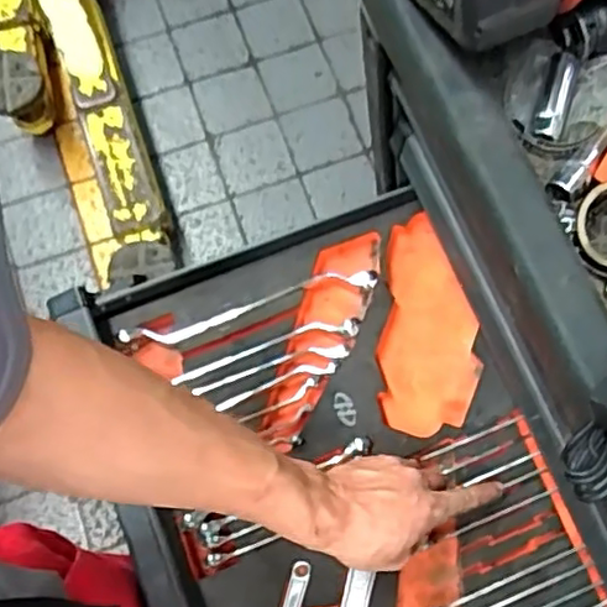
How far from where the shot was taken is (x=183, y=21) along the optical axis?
6.353ft

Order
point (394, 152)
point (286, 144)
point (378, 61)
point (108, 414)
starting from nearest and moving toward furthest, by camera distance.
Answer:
point (108, 414)
point (378, 61)
point (394, 152)
point (286, 144)

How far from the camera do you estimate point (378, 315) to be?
0.737 m

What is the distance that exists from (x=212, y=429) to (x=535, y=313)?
0.705 feet

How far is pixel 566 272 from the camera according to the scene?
444 millimetres

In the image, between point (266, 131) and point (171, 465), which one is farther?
point (266, 131)

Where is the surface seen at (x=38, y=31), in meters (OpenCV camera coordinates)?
(-0.546, -0.562, 1.799)

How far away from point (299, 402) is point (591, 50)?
0.394m

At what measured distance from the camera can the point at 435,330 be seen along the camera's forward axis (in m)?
0.741

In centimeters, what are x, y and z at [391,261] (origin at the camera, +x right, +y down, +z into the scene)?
(9.3, -4.2, 77.9)

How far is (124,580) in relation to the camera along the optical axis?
62.9 cm

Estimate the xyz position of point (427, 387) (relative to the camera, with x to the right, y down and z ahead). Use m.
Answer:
(0.121, 0.082, 0.712)

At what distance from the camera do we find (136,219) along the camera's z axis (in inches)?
62.36

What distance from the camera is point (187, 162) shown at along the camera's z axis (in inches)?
69.19

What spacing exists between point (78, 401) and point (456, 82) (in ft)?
1.035

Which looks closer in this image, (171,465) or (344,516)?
(171,465)

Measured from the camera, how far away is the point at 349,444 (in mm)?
682

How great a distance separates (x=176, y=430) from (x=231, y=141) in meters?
1.395

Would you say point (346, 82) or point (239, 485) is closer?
point (239, 485)

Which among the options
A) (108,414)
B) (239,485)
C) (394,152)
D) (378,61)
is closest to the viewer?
(108,414)

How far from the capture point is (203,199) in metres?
1.710

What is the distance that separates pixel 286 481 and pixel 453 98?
28.1 centimetres

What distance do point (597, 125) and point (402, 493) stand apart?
0.300 meters
